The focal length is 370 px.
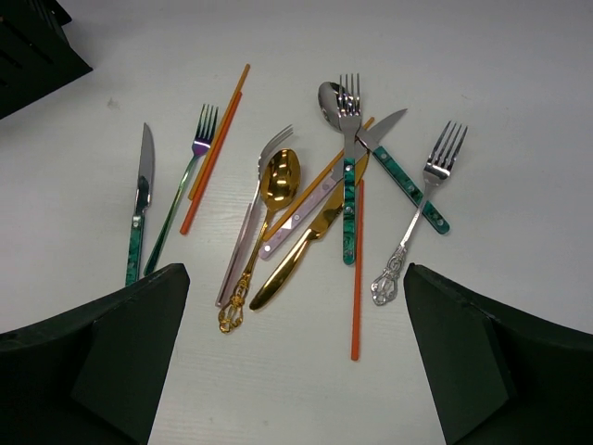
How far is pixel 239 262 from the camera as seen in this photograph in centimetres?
39.2

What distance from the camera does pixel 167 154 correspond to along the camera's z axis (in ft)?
1.437

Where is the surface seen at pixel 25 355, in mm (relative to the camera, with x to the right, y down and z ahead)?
(-46, 23, 62)

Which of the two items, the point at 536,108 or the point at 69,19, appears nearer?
the point at 536,108

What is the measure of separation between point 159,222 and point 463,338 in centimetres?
37.7

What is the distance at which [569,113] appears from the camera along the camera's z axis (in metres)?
0.389

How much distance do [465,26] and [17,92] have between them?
1.843 ft

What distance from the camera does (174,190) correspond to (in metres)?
0.424

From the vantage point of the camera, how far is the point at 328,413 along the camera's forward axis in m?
0.342

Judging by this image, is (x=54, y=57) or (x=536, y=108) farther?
(x=54, y=57)

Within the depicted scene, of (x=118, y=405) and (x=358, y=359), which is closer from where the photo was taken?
(x=118, y=405)

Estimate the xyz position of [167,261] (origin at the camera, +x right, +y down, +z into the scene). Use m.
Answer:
(-0.139, 0.045, 0.402)

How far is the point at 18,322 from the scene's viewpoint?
405 mm

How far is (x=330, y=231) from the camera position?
0.388m

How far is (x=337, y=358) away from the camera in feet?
1.161

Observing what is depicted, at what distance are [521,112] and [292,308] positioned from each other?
32.6cm

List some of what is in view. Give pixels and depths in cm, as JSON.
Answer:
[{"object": "teal-handled fork", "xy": [348, 176], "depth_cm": 38.9}, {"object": "ornate silver fork", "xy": [416, 214], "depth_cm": 37.4}, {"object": "teal-handled knife", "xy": [138, 214], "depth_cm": 41.7}, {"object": "iridescent fork", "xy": [175, 200], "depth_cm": 41.6}, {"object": "gold knife", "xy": [296, 249], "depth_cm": 38.3}, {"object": "gold spoon", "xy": [269, 214], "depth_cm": 39.8}]

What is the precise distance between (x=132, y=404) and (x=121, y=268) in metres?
0.339
